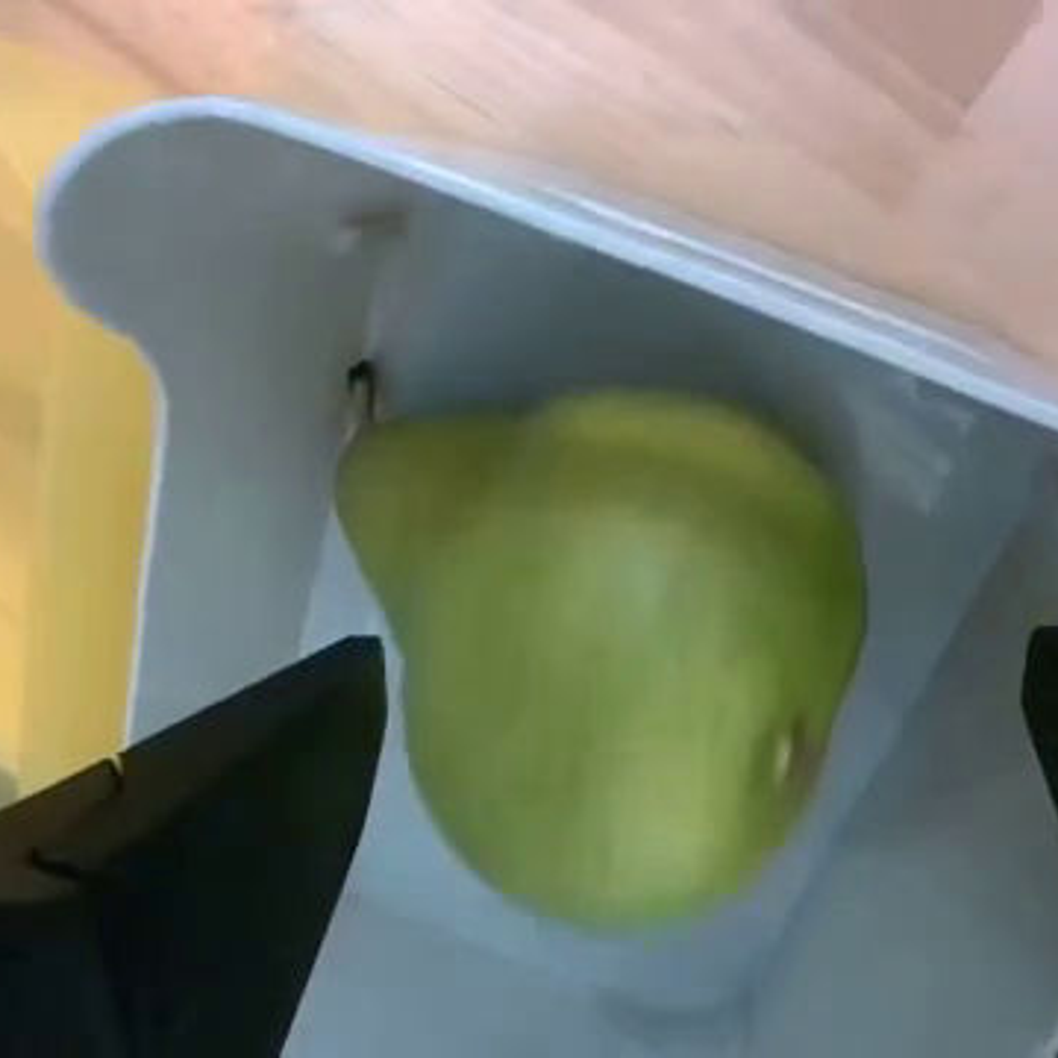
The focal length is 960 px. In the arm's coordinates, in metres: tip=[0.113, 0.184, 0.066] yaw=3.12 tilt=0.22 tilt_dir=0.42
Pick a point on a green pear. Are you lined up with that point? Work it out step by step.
Green pear: at (601, 662)
Spot straight below the gripper: (750, 589)
Gap right in the picture ≈ -0.018 m
Gap up in the picture ≈ -0.008 m
Picture right, in the arm's axes = (cos(yaw), sin(yaw)) = (cos(3.12), sin(3.12)) = (-1.000, 0.022)
Picture up, in the arm's axes = (-sin(yaw), cos(yaw)) = (-0.022, -1.000)
Move = gap right × picture right + gap up × picture up = -0.018 × (-1.000, 0.022) + (-0.008) × (-0.022, -1.000) = (0.018, 0.008) m
Target = tip + move = (0.113, 0.184) + (0.018, 0.008) = (0.131, 0.192) m
Distance to move = √(0.018² + 0.008²) = 0.01970 m
Lined up (within 0.02 m)? 0.01970 < 0.02, so yes
